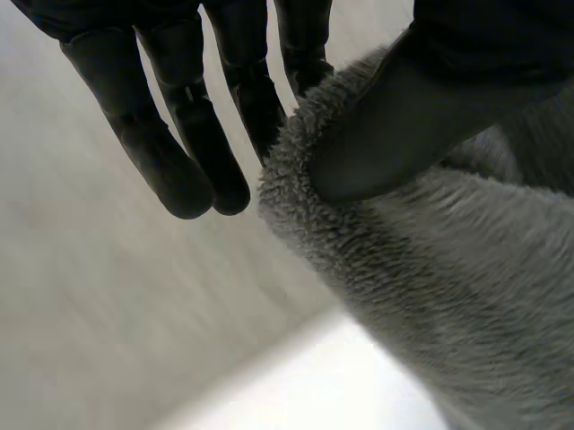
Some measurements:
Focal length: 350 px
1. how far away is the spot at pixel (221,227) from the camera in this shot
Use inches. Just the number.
24.7
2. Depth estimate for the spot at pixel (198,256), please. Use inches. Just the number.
23.9
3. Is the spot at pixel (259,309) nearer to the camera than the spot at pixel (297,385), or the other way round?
spot at pixel (297,385)
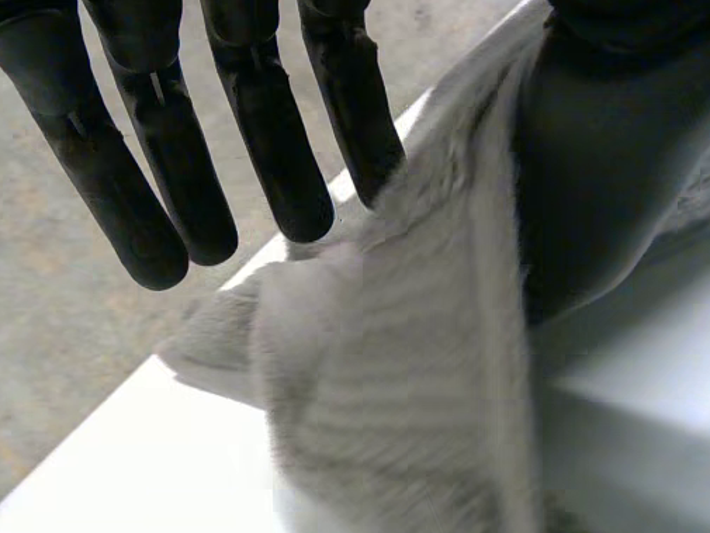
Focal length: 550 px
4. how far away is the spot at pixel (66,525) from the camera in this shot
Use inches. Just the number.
14.5
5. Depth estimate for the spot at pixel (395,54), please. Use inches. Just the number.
27.2
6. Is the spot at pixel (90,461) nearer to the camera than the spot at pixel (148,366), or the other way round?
spot at pixel (90,461)
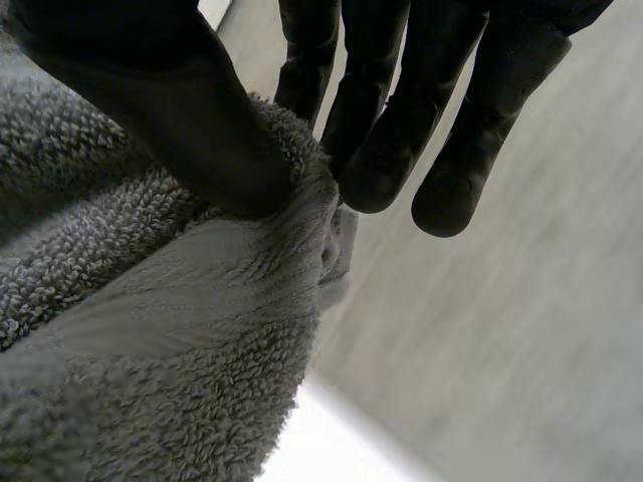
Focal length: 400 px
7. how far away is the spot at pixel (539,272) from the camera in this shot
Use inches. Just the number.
20.9
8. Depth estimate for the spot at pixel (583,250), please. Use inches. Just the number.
20.1
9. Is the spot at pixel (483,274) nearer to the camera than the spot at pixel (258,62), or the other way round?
spot at pixel (483,274)
